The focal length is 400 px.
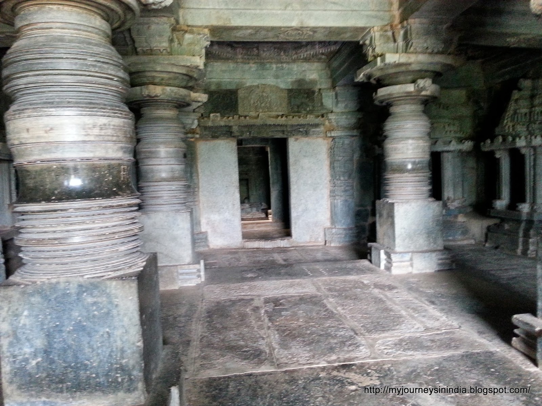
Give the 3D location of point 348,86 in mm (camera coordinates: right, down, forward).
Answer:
(1569, -2355, 8070)

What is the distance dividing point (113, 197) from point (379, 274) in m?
4.08

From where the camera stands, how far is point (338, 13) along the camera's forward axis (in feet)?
16.2

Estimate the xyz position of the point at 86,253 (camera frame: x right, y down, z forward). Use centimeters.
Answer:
(-104, 29, 227)

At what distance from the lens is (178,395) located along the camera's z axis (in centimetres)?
229

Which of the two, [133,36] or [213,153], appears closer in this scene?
[133,36]

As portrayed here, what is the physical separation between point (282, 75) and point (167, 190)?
13.1 ft

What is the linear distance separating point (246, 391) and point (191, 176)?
580cm

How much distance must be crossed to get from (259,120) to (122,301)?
6249mm

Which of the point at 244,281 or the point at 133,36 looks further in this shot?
the point at 244,281

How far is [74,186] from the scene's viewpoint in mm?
2275

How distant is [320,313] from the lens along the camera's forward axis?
160 inches

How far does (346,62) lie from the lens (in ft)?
23.0

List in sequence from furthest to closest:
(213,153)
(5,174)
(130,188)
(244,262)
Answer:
(213,153), (244,262), (5,174), (130,188)

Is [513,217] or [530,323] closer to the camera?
[530,323]

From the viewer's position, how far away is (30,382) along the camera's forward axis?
83.4 inches

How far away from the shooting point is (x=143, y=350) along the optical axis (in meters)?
2.21

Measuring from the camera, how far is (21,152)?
2.27m

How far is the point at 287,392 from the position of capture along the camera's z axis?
2.65 metres

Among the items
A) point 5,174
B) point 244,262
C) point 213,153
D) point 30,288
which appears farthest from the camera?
point 213,153

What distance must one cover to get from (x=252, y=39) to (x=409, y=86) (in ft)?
7.16

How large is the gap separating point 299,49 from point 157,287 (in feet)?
19.1

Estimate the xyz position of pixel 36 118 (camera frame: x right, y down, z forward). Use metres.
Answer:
(-1.30, -0.47, 2.22)
